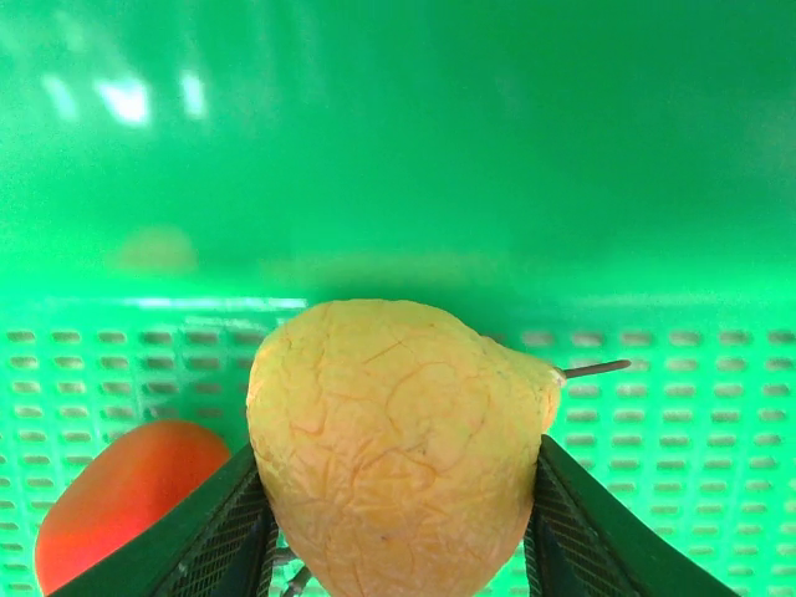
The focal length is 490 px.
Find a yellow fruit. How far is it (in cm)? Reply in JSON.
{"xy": [399, 423], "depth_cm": 7.2}
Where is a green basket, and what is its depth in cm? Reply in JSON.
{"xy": [560, 173], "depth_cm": 10.8}
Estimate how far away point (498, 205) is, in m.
0.110
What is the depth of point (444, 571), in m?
0.075
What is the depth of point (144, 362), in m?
0.122
